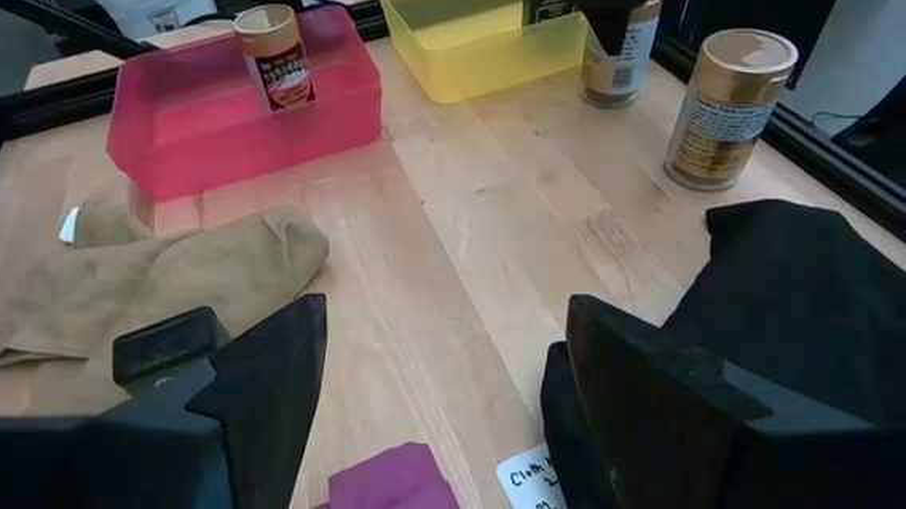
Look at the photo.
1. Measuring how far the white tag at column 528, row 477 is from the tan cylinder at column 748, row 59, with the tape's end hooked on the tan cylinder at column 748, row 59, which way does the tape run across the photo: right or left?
left
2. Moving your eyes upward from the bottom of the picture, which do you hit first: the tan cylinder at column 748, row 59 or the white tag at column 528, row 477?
the white tag
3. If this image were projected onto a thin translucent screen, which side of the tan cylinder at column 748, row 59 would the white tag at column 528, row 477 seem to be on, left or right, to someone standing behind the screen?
right
